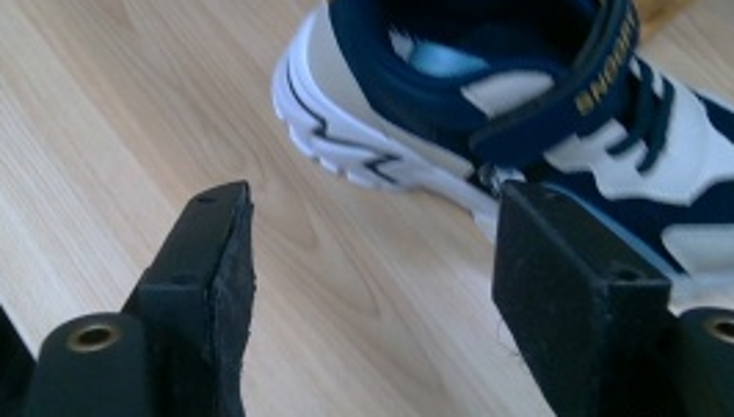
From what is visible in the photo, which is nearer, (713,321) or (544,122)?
(713,321)

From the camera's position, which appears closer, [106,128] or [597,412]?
[597,412]

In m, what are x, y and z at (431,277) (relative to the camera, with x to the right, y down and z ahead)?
(0.027, 0.029, 0.259)

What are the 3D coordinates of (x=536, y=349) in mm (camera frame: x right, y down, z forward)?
(24, 20, 90)

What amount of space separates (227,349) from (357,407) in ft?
0.559

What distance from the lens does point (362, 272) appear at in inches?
10.15

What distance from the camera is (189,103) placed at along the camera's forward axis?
11.15 inches

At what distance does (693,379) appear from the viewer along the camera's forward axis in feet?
0.216

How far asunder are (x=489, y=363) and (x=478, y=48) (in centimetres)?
12.6

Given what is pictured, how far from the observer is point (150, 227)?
0.259 meters

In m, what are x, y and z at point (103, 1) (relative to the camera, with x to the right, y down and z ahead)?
(-0.140, -0.110, 0.303)

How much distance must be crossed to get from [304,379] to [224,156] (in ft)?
0.350

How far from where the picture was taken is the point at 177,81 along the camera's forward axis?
288 mm

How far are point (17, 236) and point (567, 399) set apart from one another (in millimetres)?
249

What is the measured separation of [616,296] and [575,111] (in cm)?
13.7

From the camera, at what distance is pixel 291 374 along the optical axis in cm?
24.0

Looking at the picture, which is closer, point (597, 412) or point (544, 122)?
point (597, 412)

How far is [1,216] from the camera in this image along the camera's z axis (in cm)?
25.6

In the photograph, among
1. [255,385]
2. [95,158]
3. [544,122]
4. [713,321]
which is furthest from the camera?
[95,158]

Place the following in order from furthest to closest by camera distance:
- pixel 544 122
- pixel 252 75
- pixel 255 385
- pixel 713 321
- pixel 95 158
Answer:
pixel 252 75
pixel 95 158
pixel 255 385
pixel 544 122
pixel 713 321

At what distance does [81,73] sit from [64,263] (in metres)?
0.099

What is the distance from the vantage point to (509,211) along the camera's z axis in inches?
3.79

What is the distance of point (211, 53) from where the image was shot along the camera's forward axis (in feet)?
0.967
